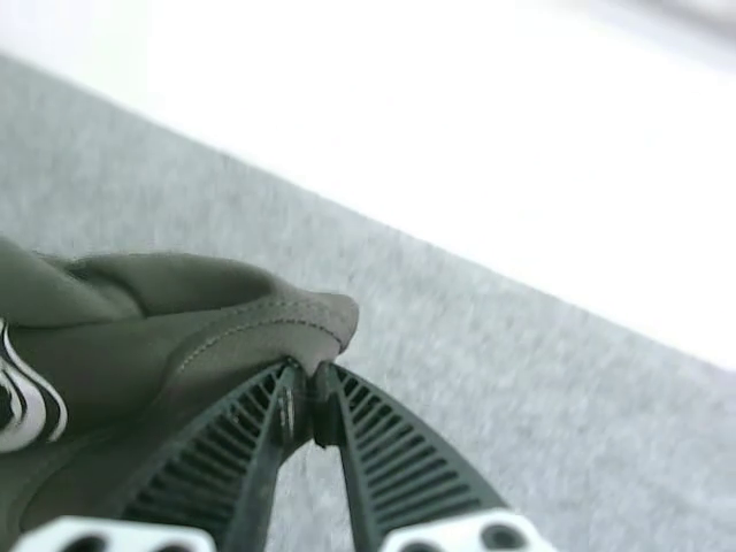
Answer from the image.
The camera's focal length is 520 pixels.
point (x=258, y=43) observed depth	466 millimeters
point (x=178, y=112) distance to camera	522 millimeters
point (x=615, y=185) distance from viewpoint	409 millimeters
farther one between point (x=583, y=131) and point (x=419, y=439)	point (x=583, y=131)
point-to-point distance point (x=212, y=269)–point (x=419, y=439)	84 millimeters
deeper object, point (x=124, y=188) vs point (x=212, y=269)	point (x=124, y=188)
